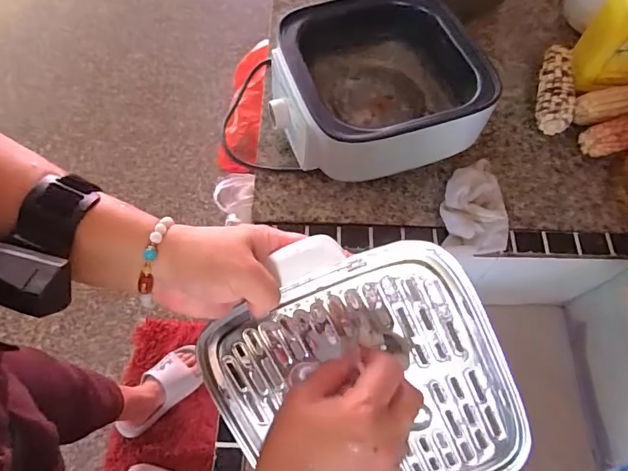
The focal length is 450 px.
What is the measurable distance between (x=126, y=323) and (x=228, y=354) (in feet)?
3.320

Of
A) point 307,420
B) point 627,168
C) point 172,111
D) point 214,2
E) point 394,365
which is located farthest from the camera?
point 214,2

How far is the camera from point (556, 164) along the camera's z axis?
0.615 metres

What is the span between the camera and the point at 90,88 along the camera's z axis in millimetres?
1670

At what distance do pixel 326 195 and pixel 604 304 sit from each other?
1.431 feet

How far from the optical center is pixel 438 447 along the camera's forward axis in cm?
37.1

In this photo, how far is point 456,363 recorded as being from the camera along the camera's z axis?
1.144 ft

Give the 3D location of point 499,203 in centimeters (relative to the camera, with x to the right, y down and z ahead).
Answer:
(22.9, -4.0, 55.4)

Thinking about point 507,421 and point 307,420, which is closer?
point 307,420

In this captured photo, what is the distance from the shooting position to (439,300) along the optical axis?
1.096ft

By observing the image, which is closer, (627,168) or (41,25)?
(627,168)

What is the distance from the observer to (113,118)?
162.8cm

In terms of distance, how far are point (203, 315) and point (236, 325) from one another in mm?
37

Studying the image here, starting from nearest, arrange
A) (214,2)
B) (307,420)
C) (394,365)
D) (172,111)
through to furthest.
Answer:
(307,420) → (394,365) → (172,111) → (214,2)

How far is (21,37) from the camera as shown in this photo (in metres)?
1.747

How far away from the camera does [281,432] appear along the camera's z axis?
282mm

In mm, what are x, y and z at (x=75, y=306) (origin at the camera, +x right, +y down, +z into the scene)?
(-678, 202, 1281)

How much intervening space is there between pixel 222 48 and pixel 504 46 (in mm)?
1350

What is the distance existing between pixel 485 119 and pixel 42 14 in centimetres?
198.8

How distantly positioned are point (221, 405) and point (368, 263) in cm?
17.9

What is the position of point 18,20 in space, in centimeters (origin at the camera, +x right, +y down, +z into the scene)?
(-118.4, -85.9, 180.1)

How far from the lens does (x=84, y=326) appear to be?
4.152 ft

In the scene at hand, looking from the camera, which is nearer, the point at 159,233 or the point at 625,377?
the point at 159,233
